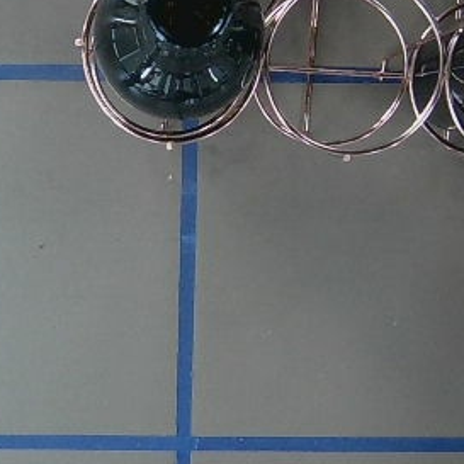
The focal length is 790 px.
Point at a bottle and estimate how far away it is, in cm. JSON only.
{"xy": [186, 46], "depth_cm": 23.2}
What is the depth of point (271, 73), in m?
0.485
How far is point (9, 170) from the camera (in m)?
0.491
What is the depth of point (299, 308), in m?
0.503
